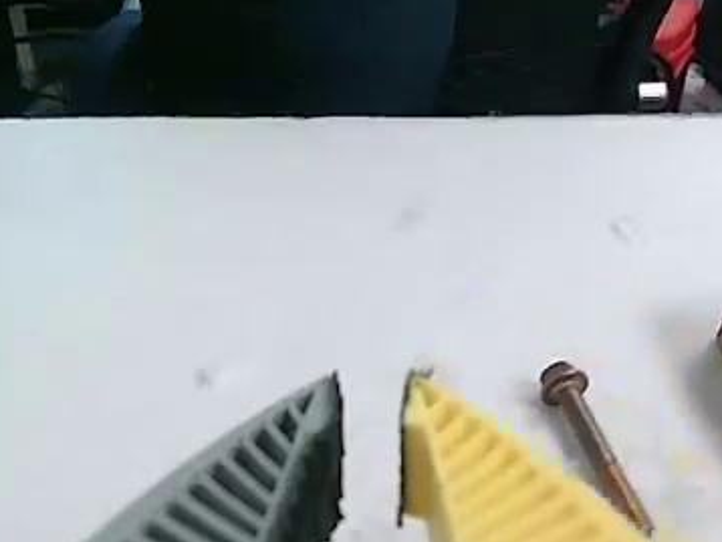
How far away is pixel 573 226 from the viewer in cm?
43.5

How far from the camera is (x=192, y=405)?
339 millimetres

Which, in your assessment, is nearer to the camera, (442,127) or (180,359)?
(180,359)

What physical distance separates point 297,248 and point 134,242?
7.2cm

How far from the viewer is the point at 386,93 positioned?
1.754 ft

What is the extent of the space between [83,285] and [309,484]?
30.0 centimetres

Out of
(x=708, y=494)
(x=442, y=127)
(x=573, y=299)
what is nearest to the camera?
(x=708, y=494)

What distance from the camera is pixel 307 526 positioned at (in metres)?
0.11

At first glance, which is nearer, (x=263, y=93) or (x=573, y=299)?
(x=573, y=299)

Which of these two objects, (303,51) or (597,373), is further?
(303,51)

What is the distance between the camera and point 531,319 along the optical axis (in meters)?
0.38

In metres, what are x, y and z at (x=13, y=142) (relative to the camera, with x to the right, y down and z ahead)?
(-0.177, -0.066, 0.470)

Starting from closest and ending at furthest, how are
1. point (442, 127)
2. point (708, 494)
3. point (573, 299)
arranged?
point (708, 494) < point (573, 299) < point (442, 127)

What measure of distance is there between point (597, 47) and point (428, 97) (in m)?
0.25

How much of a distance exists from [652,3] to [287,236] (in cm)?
43.9

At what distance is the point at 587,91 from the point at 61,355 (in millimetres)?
554

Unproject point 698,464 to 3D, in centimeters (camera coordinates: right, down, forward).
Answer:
(12.1, 6.9, 32.7)

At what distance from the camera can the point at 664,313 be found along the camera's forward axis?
0.39 metres

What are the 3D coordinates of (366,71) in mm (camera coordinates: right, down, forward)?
(3, -117, 526)

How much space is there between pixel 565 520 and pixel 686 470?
0.814 ft

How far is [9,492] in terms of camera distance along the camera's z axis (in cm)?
30.8

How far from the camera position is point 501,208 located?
1.458 ft

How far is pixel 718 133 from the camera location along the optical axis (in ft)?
1.70
